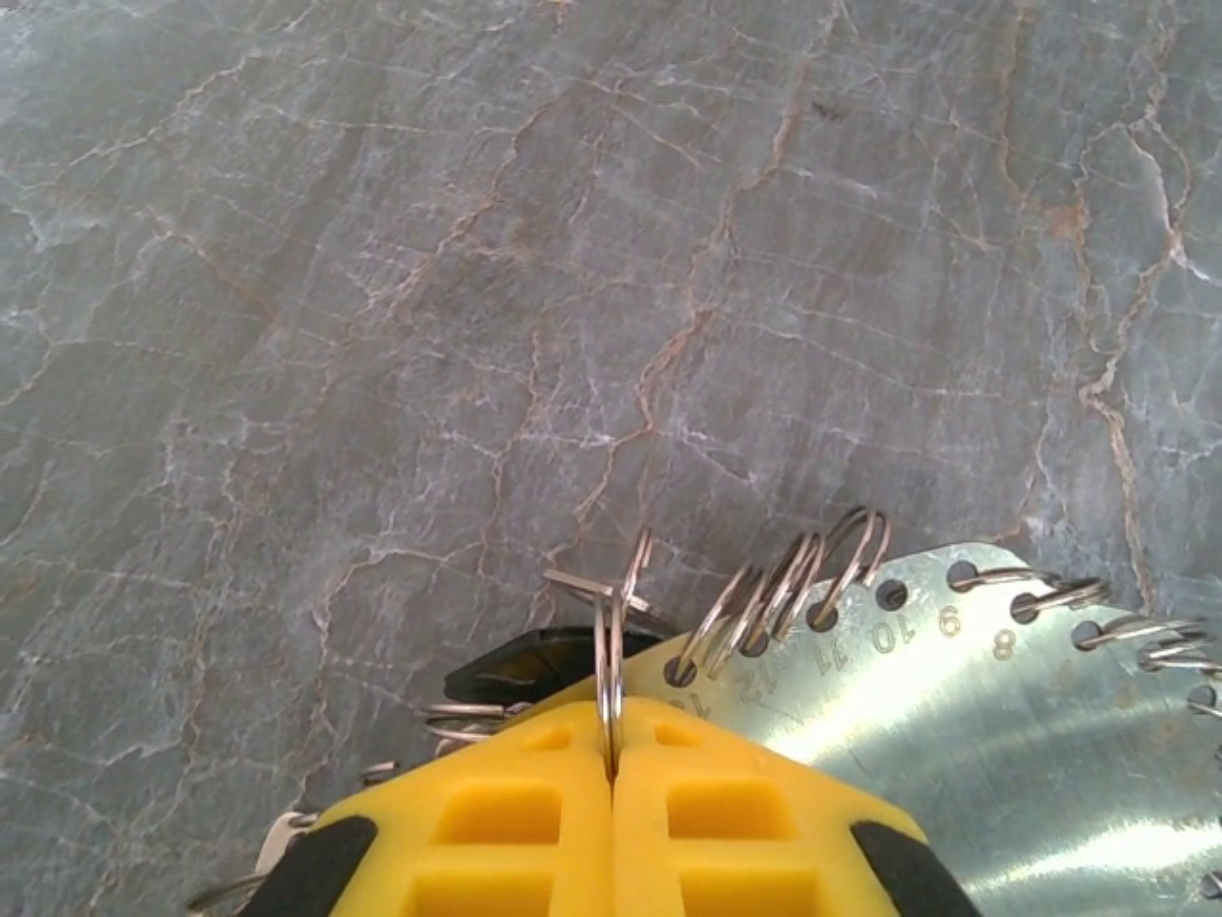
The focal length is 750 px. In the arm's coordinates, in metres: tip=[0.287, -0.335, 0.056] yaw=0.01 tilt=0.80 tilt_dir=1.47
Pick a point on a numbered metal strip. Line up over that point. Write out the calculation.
Numbered metal strip: pixel (1054, 768)
Where the gripper would land: (586, 735)
Error right in the picture ≈ 0.076 m
Error up in the picture ≈ -0.006 m
Picture right, in the arm's axes = (cos(yaw), sin(yaw)) = (cos(0.01), sin(0.01)) = (1.000, 0.010)
Picture up, in the arm's axes = (-sin(yaw), cos(yaw)) = (-0.010, 1.000)
Move = error right × picture right + error up × picture up = 0.076 × (1.000, 0.010) + (-0.006) × (-0.010, 1.000) = (0.076, -0.005) m
Target = tip + move = (0.287, -0.335) + (0.076, -0.005) = (0.363, -0.340) m
Length of the move = √(0.076² + (-0.005)²) = 0.076 m
Lined up before the move (within 0.02 m)? 0.076 ≥ 0.02, so no
